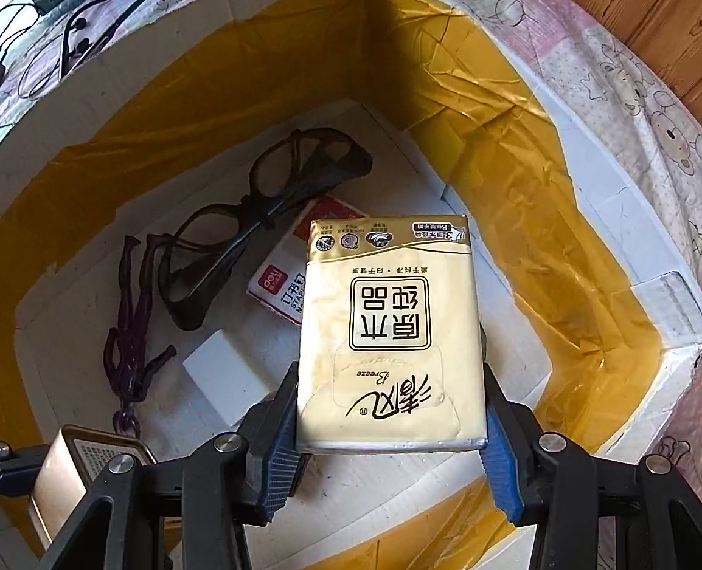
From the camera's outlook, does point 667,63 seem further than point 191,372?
Yes

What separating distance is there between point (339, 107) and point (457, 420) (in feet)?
0.644

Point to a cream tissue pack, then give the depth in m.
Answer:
[390,335], 0.100 m

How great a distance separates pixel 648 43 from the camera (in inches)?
9.36

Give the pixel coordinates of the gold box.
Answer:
[67, 475]

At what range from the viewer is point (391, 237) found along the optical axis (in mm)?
110

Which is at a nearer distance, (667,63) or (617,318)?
(617,318)

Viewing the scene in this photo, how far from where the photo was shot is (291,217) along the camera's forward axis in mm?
197

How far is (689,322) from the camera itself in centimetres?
8.5

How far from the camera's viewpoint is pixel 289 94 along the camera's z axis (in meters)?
0.189

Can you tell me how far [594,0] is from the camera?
0.255m

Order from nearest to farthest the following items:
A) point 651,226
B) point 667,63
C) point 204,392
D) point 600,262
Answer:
point 651,226 < point 600,262 < point 204,392 < point 667,63

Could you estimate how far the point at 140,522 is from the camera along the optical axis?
5.6cm

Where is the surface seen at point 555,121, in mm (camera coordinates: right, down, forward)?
(69, -57, 106)

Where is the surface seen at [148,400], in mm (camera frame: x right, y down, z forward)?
(-112, 63, 177)

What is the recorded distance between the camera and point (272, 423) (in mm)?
86

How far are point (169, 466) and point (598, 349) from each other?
0.174 meters

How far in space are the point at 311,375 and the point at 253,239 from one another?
116 millimetres

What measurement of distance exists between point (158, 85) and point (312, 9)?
7.9 cm
